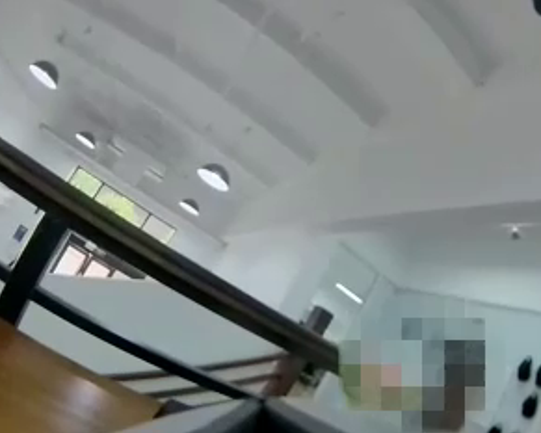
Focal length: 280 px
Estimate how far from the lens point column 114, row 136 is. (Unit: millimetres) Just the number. 5886
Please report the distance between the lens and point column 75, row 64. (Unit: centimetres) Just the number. 477.6
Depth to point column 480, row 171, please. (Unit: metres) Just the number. 2.060
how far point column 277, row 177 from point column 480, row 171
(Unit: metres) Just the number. 4.123
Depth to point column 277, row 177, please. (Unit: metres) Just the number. 5.856
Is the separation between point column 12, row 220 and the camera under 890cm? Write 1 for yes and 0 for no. 1
